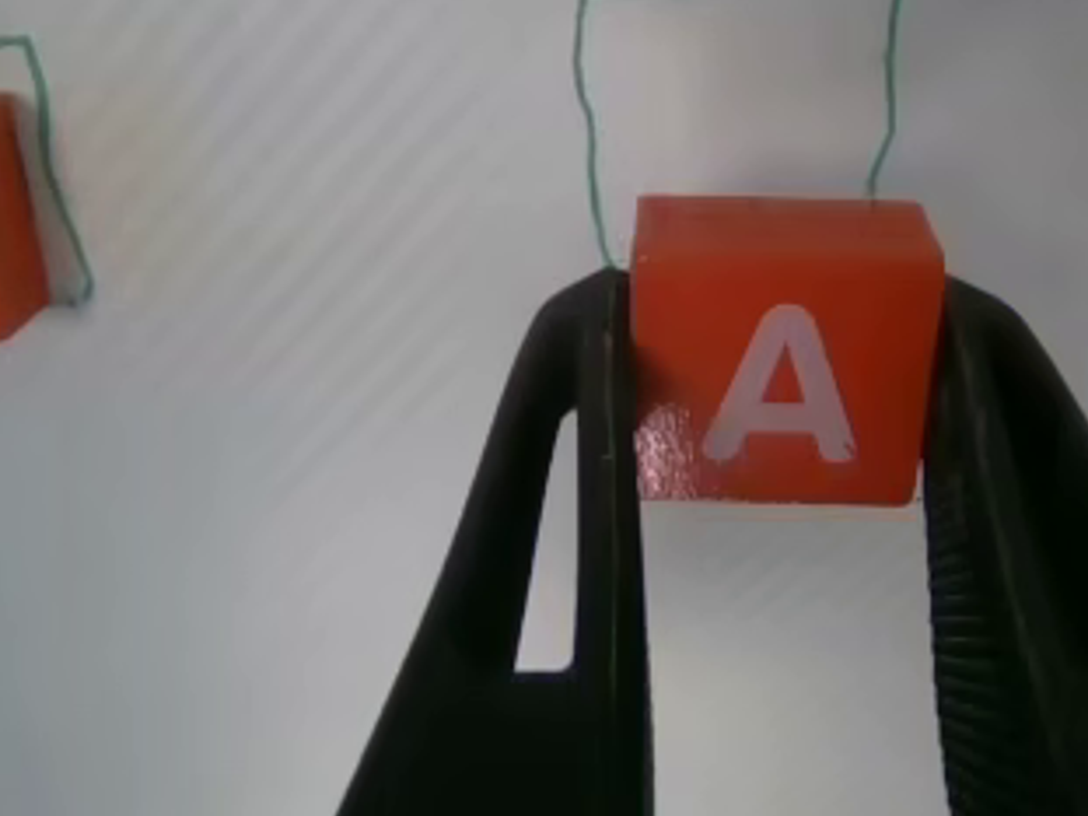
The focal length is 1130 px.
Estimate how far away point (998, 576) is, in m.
0.09
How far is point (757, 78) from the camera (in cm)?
15.1
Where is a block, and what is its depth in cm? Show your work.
Location: (781, 285)
Edge pixels: (787, 201), (787, 502)
Apparent size = 502 - 201 = 301 px
Actual size: about 3.0 cm
Distance = focal length * actual size / apparent size = 1130 * 3.0 / 301 = 11.3 cm
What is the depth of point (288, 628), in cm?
18.3
